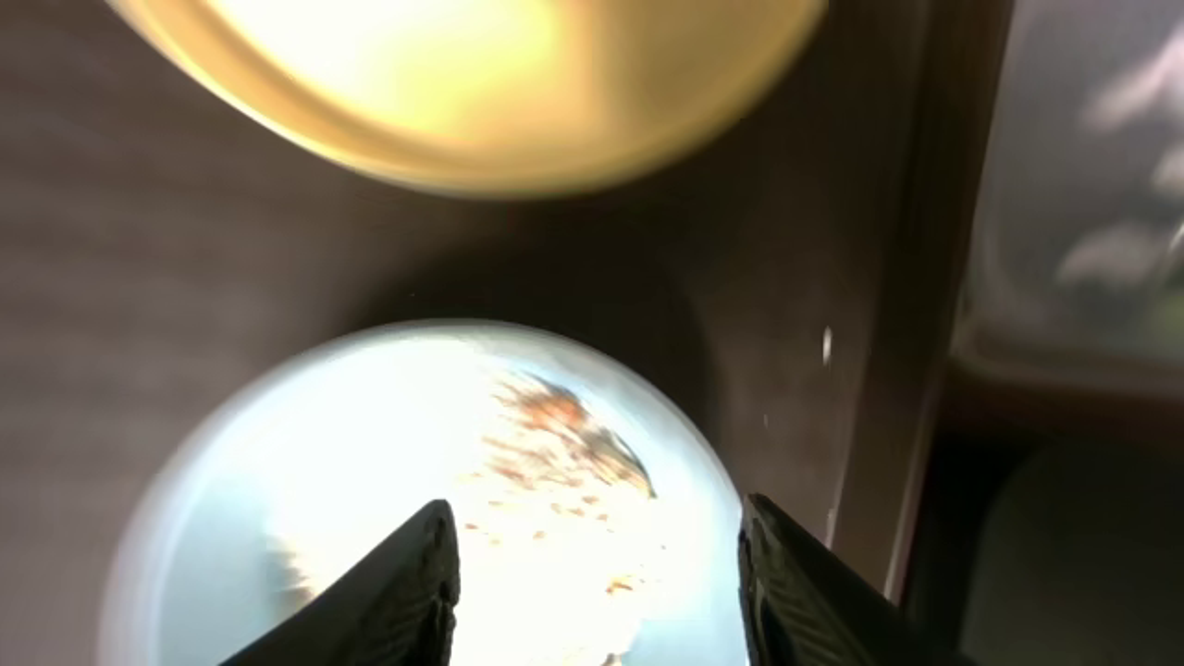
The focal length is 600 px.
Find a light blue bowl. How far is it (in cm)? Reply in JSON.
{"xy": [370, 483], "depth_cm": 14.9}
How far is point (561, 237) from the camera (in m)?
0.163
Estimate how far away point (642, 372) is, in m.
0.169
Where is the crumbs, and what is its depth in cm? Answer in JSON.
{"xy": [554, 461], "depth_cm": 15.4}
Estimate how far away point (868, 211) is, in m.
0.177
